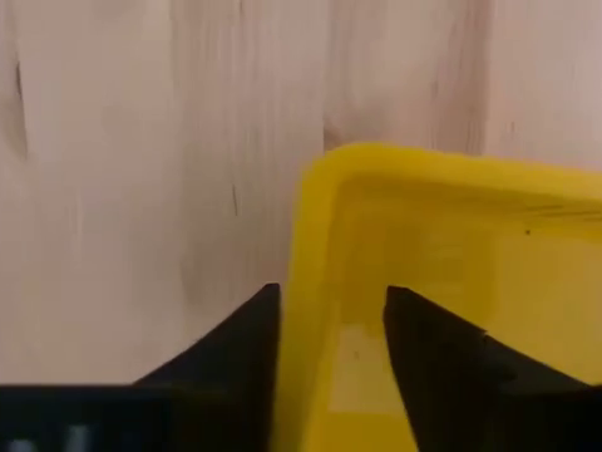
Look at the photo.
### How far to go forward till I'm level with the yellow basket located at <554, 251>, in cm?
2.0 cm

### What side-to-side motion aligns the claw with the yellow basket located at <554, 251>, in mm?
69 mm right

